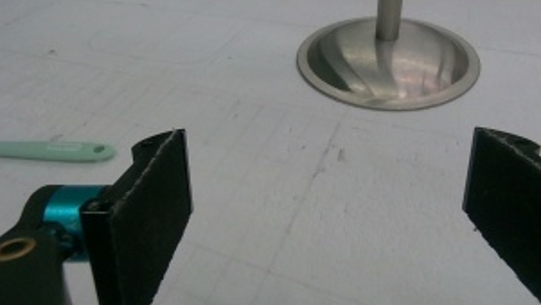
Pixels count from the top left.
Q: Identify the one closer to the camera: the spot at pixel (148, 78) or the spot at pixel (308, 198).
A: The spot at pixel (308, 198)
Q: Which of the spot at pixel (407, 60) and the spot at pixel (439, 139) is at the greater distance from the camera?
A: The spot at pixel (407, 60)
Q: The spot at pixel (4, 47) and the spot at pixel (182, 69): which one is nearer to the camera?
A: The spot at pixel (182, 69)
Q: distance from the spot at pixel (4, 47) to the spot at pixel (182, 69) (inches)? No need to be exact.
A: 8 inches
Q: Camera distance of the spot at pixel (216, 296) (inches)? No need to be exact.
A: 7 inches
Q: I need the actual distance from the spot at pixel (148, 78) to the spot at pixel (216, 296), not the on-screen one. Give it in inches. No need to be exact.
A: 8 inches
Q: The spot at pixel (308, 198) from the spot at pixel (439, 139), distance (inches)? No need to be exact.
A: 4 inches
